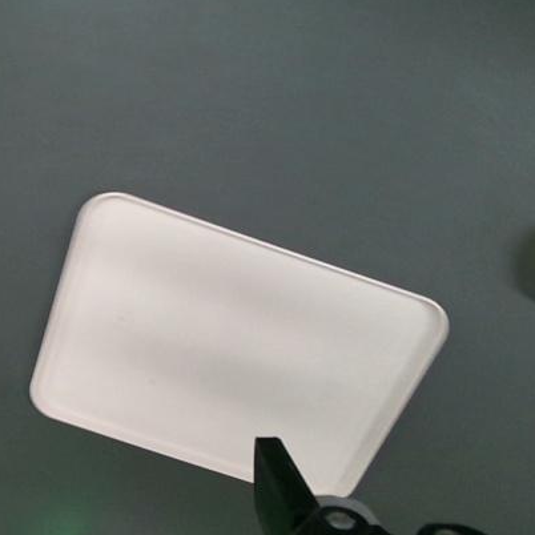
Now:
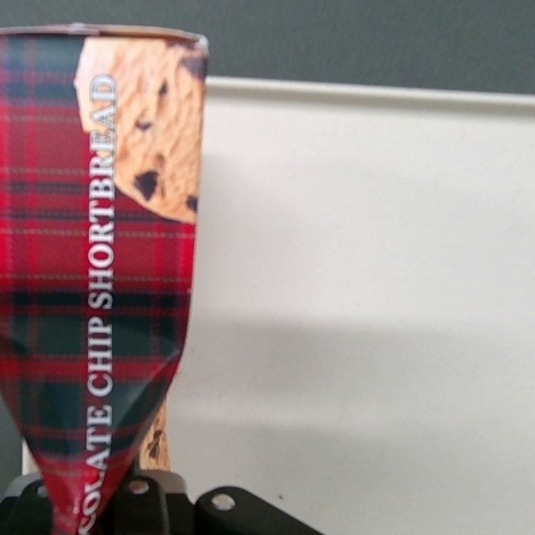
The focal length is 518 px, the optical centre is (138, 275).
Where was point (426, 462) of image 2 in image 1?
[218, 385]
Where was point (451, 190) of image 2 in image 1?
[256, 274]
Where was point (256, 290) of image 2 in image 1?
[161, 294]
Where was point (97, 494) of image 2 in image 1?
moved
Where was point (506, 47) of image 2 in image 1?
[294, 221]
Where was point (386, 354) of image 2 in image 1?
[211, 335]
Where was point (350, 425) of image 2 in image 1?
[189, 361]
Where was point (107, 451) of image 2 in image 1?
moved
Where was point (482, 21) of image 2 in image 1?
[286, 207]
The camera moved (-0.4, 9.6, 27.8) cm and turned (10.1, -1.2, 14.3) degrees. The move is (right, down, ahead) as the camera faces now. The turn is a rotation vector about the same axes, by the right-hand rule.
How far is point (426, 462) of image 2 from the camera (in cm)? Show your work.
In image 1: (218, 385)
Lens distortion: small
Without the rotation = (218, 385) rotated by (-10.1, 1.2, -14.3) degrees = (271, 458)
Parallax in x = 271 - 426 = -155 px
Pixels from centre = 271 - 138 = 133 px
Depth = (focal length · move right - pixels from centre · move ahead) / parallax = (518 · (-0.4) - 133 · 27.8) / (-155) = (-207.2 - 3697.4) / (-155) = -3904.6 / (-155) = 25.2 cm
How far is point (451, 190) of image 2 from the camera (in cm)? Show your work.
In image 1: (256, 274)
Lens distortion: small
Without the rotation = (256, 274) rotated by (-10.1, 1.2, -14.3) degrees = (276, 334)
Parallax in x = 276 - 451 = -175 px
Pixels from centre = 276 - 138 = 138 px
Depth = (focal length · move right - pixels from centre · move ahead) / parallax = (518 · (-0.4) - 138 · 27.8) / (-175) = (-207.2 - 3836.4) / (-175) = -4043.6 / (-175) = 23.1 cm
